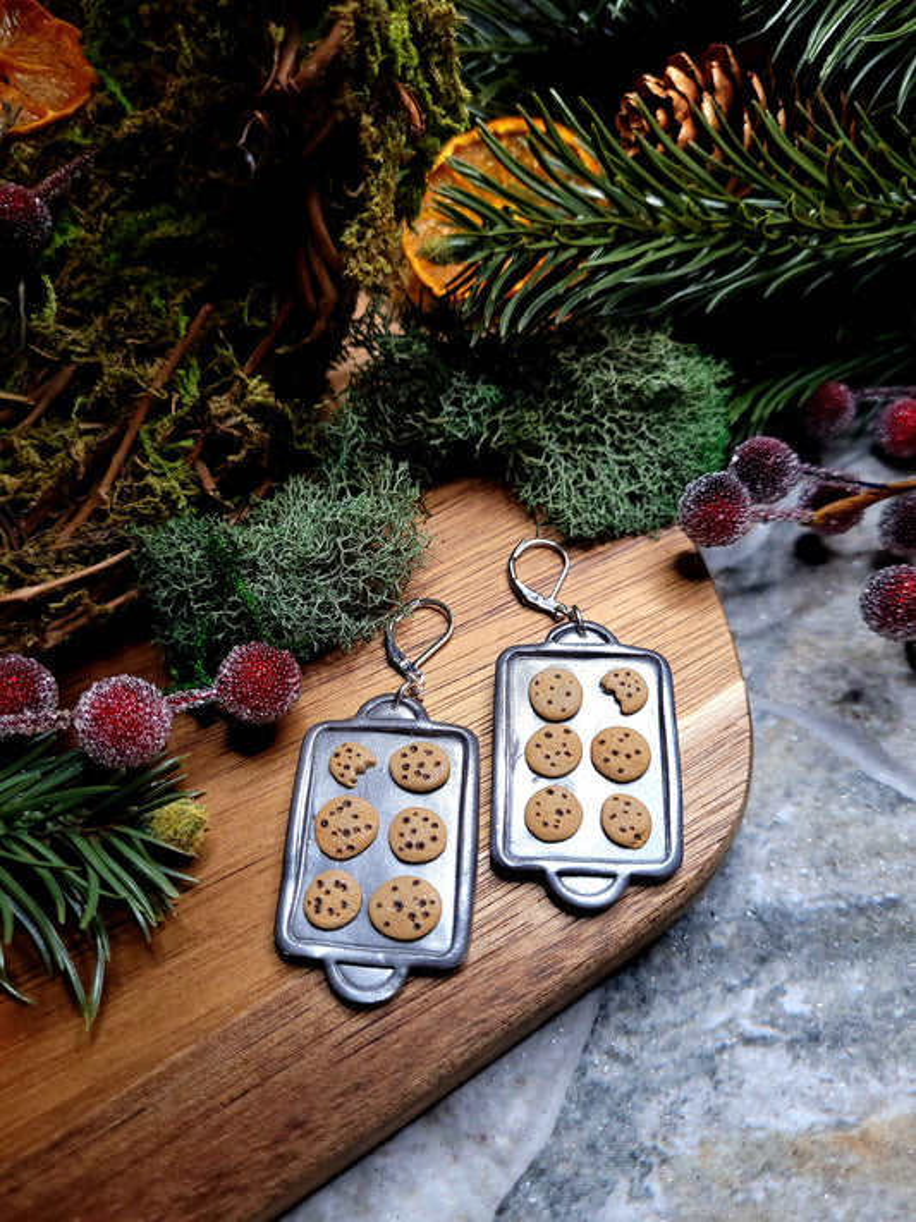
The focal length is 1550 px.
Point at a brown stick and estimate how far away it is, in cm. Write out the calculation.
Pixel: (134, 427)
Edge pixels: (62, 545), (207, 305)
Apparent span = sqrt((207 - 62)^2 + (545 - 305)^2) = 280 px
Real span ≈ 4.0 cm
Depth = focal length * real span / apparent span = 1550 * 4.0 / 280 = 22.1 cm
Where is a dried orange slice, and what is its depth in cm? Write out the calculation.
Pixel: (456, 177)
Edge pixels: (408, 262), (537, 119)
Apparent span = sqrt((537 - 408)^2 + (262 - 119)^2) = 193 px
Real span ≈ 3.1 cm
Depth = focal length * real span / apparent span = 1550 * 3.1 / 193 = 24.9 cm
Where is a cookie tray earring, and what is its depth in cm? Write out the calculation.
Pixel: (382, 839)
Edge pixels: (358, 1001), (420, 598)
Apparent span = sqrt((420 - 358)^2 + (1001 - 598)^2) = 408 px
Real span ≈ 5.5 cm
Depth = focal length * real span / apparent span = 1550 * 5.5 / 408 = 20.9 cm
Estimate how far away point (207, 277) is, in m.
0.226
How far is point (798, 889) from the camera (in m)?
0.222
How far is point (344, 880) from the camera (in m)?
0.208
